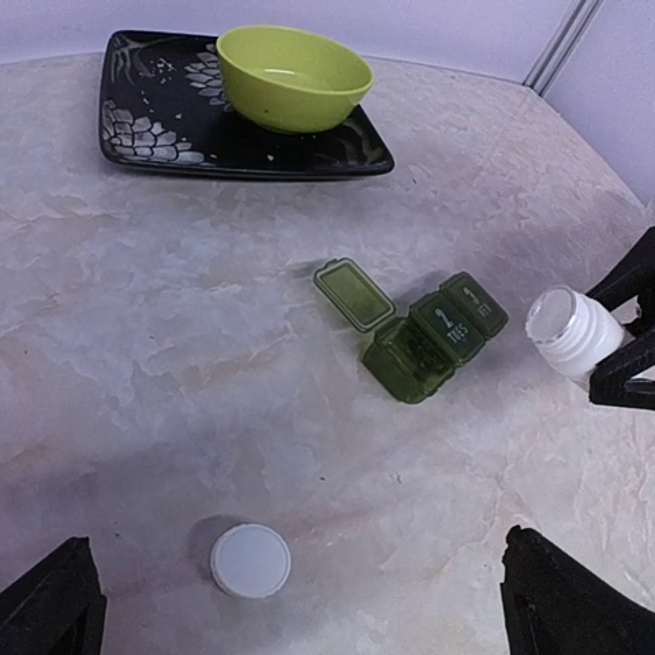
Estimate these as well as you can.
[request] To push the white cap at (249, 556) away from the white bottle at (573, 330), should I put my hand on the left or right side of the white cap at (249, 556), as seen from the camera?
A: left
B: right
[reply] B
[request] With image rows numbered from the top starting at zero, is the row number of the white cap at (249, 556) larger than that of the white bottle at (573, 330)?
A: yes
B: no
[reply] A
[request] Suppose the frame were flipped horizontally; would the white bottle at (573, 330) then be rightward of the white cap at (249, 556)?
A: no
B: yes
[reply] A
